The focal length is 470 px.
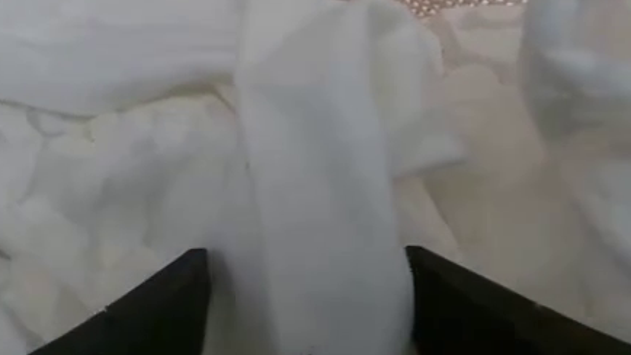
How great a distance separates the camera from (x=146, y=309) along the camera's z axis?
0.071 m

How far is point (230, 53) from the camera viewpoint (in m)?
0.144

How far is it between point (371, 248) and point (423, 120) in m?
0.035

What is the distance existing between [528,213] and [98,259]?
0.108 metres

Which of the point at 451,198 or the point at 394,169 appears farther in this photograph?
the point at 451,198

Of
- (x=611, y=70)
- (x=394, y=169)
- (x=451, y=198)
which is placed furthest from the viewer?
(x=451, y=198)

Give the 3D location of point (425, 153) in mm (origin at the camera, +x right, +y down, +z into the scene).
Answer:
(24, -5, 109)

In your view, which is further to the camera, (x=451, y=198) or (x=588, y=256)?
(x=451, y=198)

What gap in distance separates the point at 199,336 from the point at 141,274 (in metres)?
0.034

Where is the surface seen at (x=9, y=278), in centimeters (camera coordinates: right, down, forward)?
(-8.0, 2.7, 11.5)

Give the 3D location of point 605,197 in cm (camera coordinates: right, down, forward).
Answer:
(5.3, 0.4, 9.2)

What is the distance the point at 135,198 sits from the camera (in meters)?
0.124

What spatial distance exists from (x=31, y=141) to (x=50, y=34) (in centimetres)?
4.1

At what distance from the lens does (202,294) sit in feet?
0.308

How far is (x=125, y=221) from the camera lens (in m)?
0.122

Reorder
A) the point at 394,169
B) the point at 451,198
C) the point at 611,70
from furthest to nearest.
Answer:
1. the point at 451,198
2. the point at 394,169
3. the point at 611,70

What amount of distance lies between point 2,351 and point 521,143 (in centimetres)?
14.1

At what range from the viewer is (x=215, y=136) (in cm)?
13.0

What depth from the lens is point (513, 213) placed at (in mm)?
118

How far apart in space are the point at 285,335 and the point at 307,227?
0.071ft

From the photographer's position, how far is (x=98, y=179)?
4.86 inches

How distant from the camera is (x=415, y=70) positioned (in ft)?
0.375
